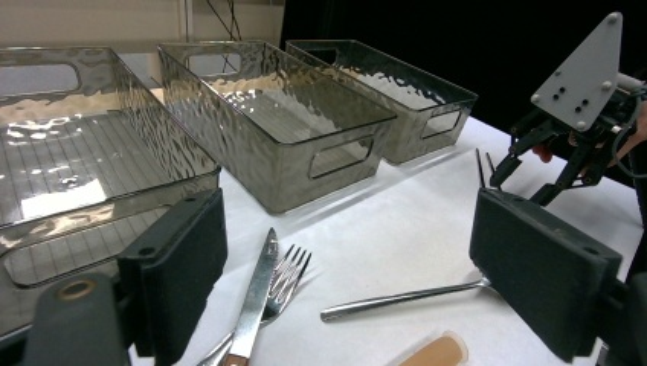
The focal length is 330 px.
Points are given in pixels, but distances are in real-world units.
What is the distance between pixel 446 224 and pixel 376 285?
12.2cm

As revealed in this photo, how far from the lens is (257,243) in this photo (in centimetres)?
27.4

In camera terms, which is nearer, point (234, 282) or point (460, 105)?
point (234, 282)

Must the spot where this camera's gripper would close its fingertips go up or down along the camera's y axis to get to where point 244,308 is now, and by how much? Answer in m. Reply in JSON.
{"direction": "down", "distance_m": 0.075}

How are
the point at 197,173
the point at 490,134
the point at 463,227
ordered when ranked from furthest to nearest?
the point at 490,134 → the point at 463,227 → the point at 197,173

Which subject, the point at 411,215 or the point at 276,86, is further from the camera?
the point at 276,86

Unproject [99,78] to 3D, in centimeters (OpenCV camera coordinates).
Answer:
(-24.8, -11.7, 36.5)

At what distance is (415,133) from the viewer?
15.62 inches

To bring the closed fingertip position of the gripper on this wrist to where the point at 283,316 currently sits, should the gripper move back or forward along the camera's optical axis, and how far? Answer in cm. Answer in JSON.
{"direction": "forward", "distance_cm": 11.2}

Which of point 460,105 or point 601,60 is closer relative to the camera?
point 601,60

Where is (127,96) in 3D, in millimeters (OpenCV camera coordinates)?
(-209, -93, 352)

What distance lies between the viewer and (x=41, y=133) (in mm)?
335

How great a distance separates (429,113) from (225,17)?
936 mm

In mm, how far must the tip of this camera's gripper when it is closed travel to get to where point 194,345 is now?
153

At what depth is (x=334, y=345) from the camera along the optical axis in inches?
8.48

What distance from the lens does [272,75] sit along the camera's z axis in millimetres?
493

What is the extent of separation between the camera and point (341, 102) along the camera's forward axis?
40.1 centimetres

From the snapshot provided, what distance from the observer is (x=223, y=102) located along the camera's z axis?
30.7 centimetres

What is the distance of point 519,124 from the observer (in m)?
0.365

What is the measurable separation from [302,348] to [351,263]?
0.084 metres

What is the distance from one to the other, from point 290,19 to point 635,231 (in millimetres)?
1073

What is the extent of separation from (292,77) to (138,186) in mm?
253

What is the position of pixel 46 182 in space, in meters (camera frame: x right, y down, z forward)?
(-0.238, -0.001, 0.282)

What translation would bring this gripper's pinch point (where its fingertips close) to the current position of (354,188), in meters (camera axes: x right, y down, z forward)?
(0.025, -0.002, 0.247)

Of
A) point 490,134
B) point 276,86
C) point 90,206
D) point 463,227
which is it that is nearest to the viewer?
point 90,206

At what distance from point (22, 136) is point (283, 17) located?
41.05 inches

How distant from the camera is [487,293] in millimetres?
274
